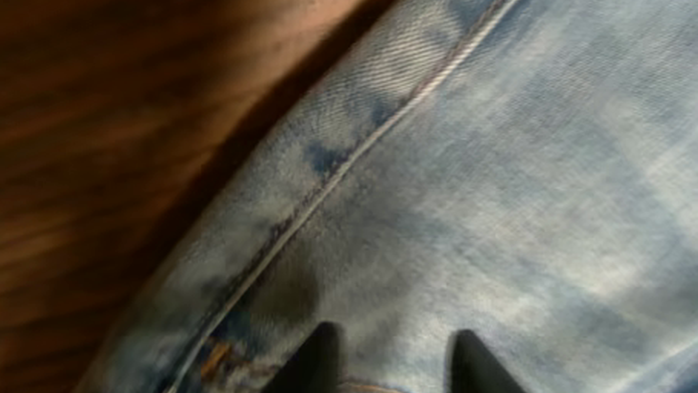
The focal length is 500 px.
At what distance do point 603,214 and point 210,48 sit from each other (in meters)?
0.100

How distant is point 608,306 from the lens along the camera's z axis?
0.451 feet

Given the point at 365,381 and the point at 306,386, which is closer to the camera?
the point at 306,386

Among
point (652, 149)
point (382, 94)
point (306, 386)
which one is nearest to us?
point (306, 386)

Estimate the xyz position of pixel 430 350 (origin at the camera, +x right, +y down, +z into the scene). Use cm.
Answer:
(2.1, 4.0, 12.9)

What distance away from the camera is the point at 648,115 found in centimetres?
11.3

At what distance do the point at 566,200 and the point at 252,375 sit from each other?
8.4 cm

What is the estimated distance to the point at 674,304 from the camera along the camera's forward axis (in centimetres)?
14.3

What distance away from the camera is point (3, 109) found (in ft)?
0.288

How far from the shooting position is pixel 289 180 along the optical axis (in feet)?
0.326

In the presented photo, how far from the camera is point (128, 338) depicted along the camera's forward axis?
0.108 m

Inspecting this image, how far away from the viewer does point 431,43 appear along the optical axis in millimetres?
93

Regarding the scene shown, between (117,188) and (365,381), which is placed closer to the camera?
(117,188)

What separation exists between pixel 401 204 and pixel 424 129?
18 mm

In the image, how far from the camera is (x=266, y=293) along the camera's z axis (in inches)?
4.31

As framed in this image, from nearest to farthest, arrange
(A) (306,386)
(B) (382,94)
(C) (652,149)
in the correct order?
(A) (306,386) → (B) (382,94) → (C) (652,149)

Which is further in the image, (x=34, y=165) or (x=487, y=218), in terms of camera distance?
(x=487, y=218)

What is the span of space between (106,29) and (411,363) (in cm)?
10.0

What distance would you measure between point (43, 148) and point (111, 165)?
0.42 inches

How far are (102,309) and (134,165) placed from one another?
34 millimetres

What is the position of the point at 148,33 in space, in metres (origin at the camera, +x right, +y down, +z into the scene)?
(-0.034, -0.028, 0.086)

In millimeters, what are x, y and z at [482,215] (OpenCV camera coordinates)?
(32, 4, 115)

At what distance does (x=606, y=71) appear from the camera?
0.105m
